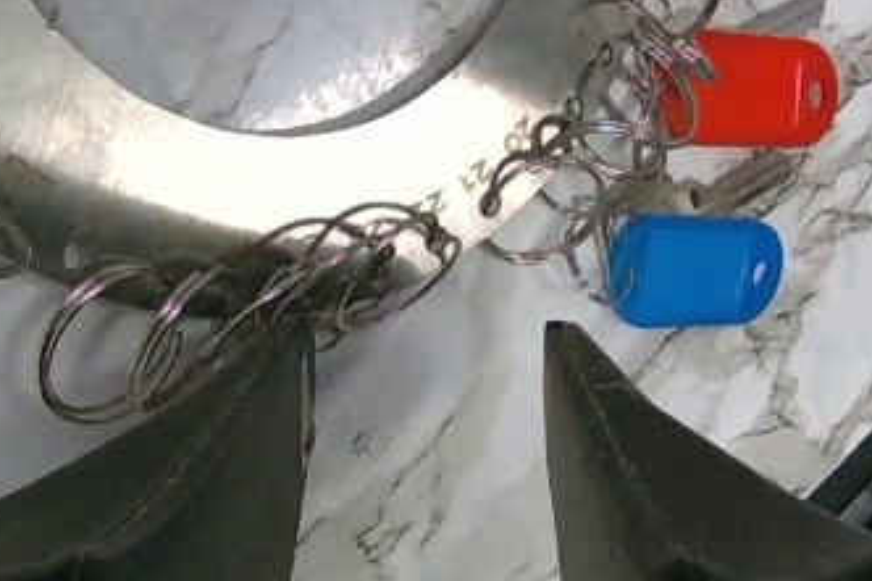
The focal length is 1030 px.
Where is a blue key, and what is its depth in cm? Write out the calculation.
Position in the image: (686, 272)
Edges: (698, 216), (698, 324)
Apparent size = 324 - 216 = 108 px
Actual size ≈ 2.2 cm
Depth = focal length * actual size / apparent size = 1030 * 2.2 / 108 = 21.0 cm
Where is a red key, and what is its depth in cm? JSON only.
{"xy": [773, 98], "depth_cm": 20.5}
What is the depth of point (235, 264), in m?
0.15
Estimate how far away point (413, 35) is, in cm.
16.5
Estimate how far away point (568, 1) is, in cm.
17.8
